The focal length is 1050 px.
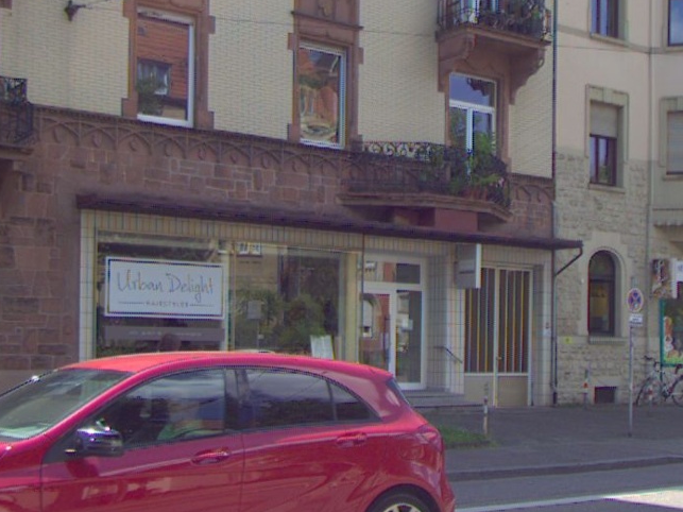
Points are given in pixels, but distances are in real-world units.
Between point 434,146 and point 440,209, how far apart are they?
4.11 feet

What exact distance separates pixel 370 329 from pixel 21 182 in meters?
10.0

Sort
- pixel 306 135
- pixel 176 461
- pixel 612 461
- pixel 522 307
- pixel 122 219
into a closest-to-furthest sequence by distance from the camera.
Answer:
pixel 176 461
pixel 612 461
pixel 122 219
pixel 306 135
pixel 522 307

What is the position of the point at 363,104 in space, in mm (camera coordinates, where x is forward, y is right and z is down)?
(21651, 453, -2950)

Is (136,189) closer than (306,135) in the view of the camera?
Yes

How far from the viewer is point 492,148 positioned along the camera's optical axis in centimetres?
2387

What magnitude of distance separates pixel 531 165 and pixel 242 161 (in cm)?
773

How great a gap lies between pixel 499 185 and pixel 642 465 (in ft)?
33.6

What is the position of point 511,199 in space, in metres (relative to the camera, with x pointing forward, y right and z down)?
(24.00, 3.85, -1.23)

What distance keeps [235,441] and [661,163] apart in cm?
2301

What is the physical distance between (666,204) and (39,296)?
1610 cm

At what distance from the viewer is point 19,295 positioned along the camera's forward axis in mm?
17178

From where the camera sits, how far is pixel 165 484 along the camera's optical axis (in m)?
5.24

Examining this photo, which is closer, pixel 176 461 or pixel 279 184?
pixel 176 461

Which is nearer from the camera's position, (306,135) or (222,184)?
(222,184)

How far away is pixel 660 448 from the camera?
15.9 m

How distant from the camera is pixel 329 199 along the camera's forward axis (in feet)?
69.2

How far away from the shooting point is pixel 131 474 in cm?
515

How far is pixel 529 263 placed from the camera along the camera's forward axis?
24516 millimetres

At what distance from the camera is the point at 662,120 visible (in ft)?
88.0

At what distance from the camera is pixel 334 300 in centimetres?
2129

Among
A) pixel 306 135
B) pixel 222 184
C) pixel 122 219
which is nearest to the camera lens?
pixel 122 219

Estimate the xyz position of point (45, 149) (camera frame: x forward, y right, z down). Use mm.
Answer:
(17638, -5014, -1725)
